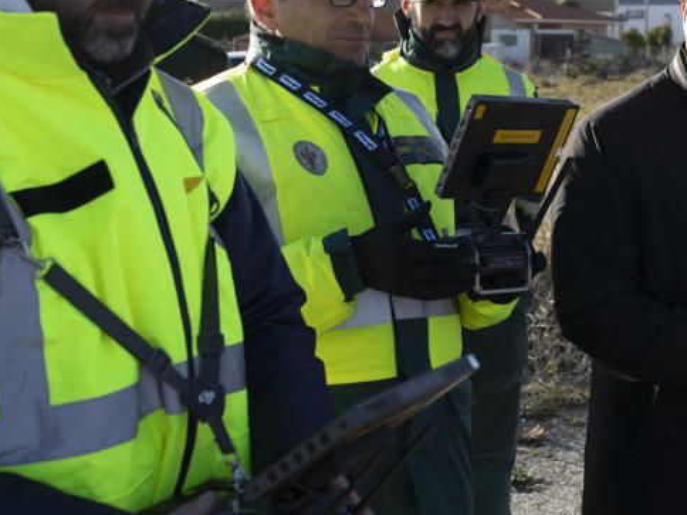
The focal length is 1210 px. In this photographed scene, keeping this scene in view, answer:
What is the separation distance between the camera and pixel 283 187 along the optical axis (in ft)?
9.94

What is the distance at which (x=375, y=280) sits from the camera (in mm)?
2885

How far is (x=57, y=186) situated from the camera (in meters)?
1.78

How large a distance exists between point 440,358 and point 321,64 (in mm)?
824

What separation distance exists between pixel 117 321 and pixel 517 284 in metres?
1.37

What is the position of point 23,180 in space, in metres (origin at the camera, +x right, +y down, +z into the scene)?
(-0.45, -0.11, 1.76)

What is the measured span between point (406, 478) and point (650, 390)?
0.69m

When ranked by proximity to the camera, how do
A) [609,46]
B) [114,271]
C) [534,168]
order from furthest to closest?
[609,46] > [534,168] > [114,271]

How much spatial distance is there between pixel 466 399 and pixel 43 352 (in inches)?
62.6

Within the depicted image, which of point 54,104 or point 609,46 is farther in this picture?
point 609,46

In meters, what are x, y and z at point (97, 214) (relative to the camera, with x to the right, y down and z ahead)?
(-0.36, -0.06, 1.81)

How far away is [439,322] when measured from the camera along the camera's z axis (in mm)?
3105

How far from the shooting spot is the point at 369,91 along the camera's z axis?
3.21 meters

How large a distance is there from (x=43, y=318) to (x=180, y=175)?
14.4 inches

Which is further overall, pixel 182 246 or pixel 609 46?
pixel 609 46

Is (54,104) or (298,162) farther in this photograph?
(298,162)

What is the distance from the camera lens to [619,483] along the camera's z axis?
3.13 m

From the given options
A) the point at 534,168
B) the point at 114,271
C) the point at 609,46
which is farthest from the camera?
the point at 609,46

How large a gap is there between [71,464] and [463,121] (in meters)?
1.34

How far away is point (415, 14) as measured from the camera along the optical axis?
216 inches

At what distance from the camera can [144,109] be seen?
202 cm

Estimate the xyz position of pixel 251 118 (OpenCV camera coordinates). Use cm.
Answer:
(-23, -35, 305)

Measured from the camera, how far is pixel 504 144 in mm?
2803
